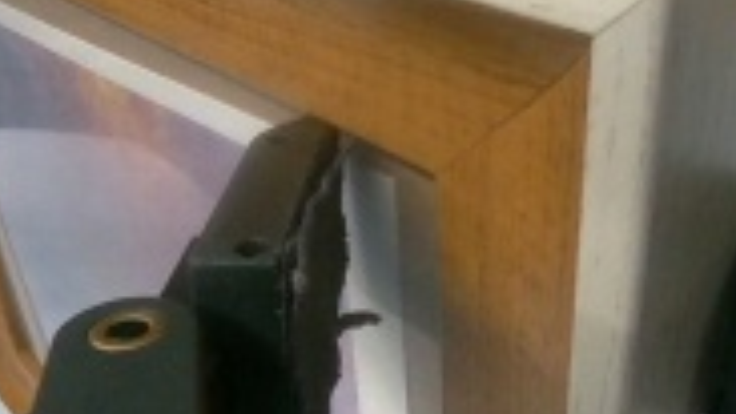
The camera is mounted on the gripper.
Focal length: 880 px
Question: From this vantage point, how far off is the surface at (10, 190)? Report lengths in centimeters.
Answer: 22.6cm

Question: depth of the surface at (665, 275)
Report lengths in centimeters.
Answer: 6.8cm

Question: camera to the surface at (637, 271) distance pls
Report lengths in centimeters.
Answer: 6.4cm

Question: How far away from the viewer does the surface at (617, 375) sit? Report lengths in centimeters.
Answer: 6.9cm

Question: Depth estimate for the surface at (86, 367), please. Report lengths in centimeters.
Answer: 6.5cm

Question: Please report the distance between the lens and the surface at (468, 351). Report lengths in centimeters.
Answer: 8.7cm

